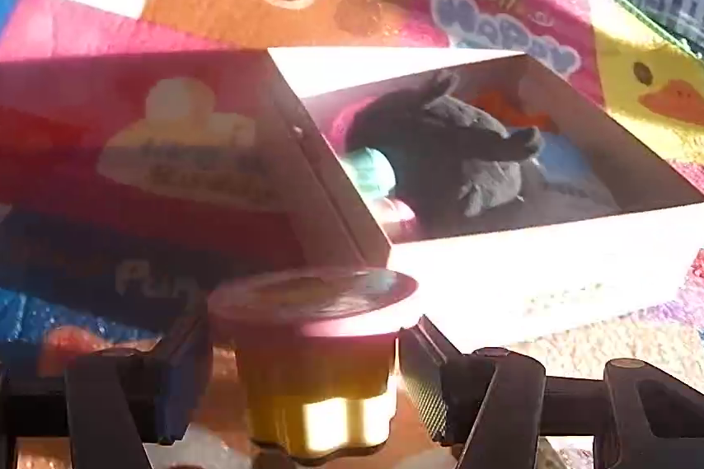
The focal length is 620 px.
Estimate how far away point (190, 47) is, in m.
0.44
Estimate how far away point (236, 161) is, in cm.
38.1
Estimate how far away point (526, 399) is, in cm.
8.6
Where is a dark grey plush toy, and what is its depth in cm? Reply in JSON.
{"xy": [453, 157], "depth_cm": 27.5}
